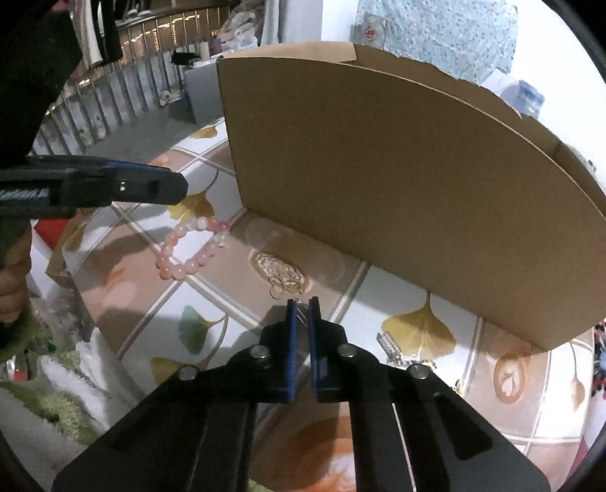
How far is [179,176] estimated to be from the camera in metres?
0.11

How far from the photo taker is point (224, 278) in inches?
5.57

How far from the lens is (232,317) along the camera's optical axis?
12.7cm

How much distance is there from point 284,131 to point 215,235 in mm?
92

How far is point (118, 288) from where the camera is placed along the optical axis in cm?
13.1

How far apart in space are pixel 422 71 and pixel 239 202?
0.25 metres

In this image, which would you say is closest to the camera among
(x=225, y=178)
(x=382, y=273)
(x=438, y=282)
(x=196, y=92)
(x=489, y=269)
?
(x=489, y=269)

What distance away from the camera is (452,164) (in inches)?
2.72

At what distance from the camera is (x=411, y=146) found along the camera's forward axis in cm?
7.4

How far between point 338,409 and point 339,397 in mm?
48

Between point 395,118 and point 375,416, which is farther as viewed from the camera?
point 395,118

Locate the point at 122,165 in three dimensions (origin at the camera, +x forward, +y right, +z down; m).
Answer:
(0.108, -0.111, -0.054)

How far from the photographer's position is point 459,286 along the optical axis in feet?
0.38

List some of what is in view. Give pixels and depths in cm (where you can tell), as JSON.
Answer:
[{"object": "silver clip", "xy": [388, 343], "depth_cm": 11.8}, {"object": "bracelet", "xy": [189, 246]}, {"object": "gold earring", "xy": [284, 282], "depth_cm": 14.0}, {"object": "box", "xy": [417, 189], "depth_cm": 8.8}]

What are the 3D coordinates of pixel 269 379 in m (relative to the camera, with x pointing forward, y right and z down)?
(0.068, -0.010, 0.042)

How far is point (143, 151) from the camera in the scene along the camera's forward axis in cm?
116.4

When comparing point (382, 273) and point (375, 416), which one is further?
point (382, 273)

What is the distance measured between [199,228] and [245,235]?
38mm
